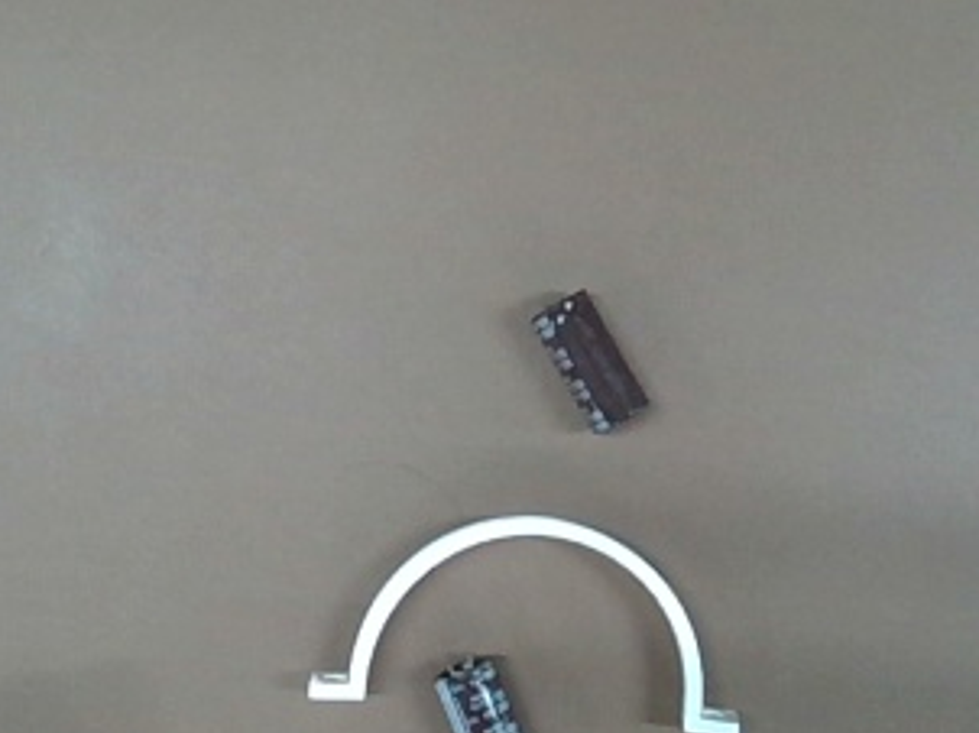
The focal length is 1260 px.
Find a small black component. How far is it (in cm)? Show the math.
Location: (572, 329)
Opposite edges: (558, 306), (625, 424)
Size in the image = √((625 - 558)² + (424 - 306)²) = 136 px
True size ≈ 6.2 cm
Distance from the camera = focal length × true size / size in the image = 1260 × 6.2 / 136 = 57.4 cm
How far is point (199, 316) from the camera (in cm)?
58.9
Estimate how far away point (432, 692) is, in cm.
59.6
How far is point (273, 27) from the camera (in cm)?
58.7
